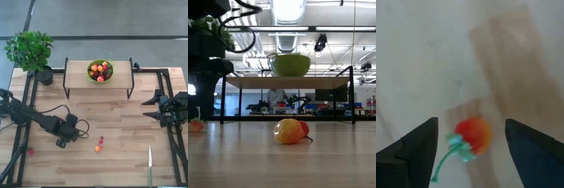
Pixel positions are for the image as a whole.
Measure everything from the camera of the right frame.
The depth of the small red fruit at pixel (474, 134) is 12 cm.
